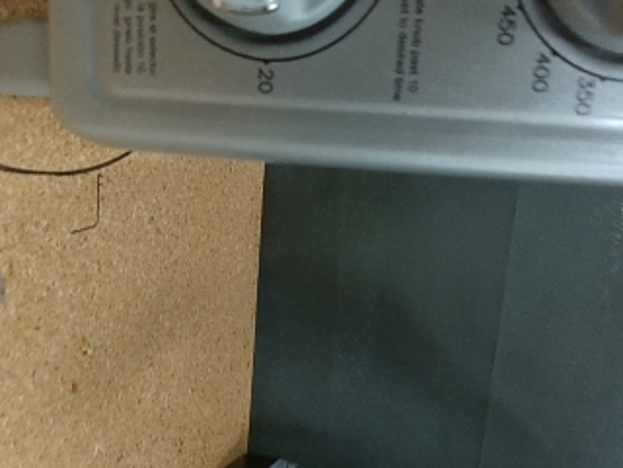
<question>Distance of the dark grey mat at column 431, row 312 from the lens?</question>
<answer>Around 46.5 centimetres.</answer>
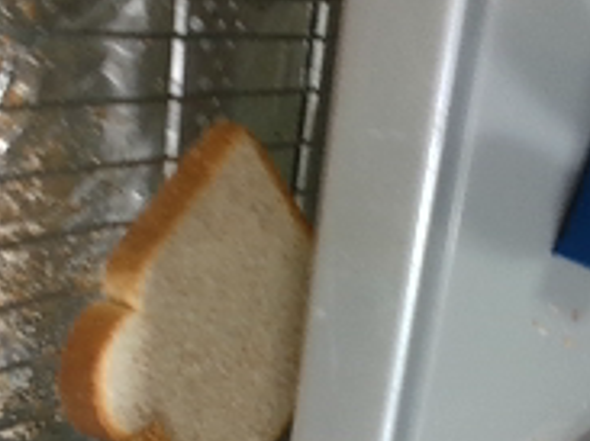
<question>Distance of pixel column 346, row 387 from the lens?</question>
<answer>Around 21.9 centimetres.</answer>
